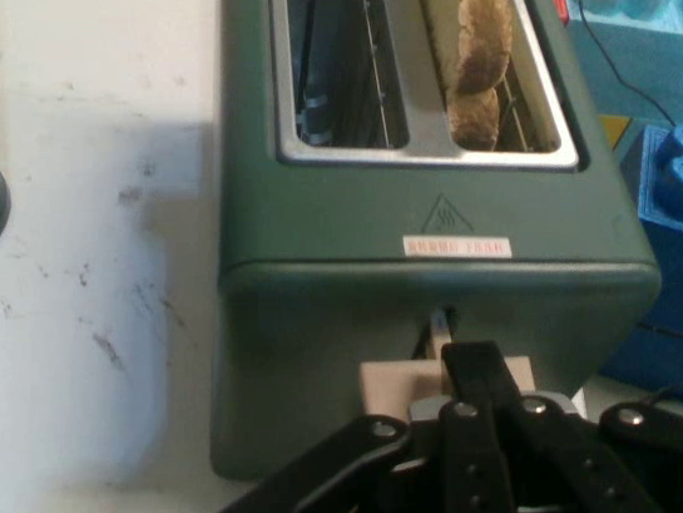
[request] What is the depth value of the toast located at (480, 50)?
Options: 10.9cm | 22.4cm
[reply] 22.4cm
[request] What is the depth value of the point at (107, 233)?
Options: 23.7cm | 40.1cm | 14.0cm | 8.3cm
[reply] 40.1cm
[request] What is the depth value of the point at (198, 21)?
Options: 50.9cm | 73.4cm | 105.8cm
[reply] 50.9cm
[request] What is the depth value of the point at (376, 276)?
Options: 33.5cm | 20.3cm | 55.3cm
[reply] 20.3cm
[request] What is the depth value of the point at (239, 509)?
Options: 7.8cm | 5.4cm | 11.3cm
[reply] 11.3cm
